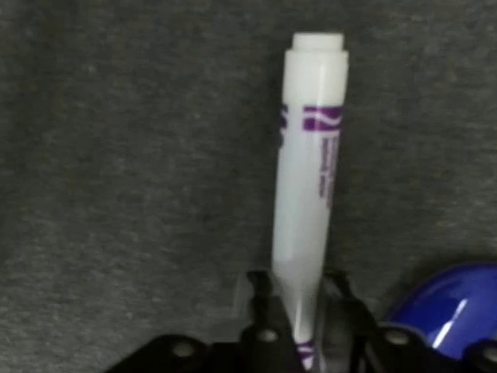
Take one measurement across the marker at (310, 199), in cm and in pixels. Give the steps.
Actual size: about 1.5 cm
Endpoints: (274, 197), (332, 201)
Size in the image = sqrt((332 - 274)^2 + (201 - 197)^2) = 58 px
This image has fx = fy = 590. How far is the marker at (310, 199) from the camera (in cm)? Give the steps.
Distance = focal length * actual size / size in the image = 590 * 1.5 / 58 = 15.3 cm
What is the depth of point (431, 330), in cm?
17.5
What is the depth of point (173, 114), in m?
0.169
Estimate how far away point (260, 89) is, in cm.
16.7
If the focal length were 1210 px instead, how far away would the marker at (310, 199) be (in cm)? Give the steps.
Distance = focal length * actual size / size in the image = 1210 * 1.5 / 58 = 31.3 cm
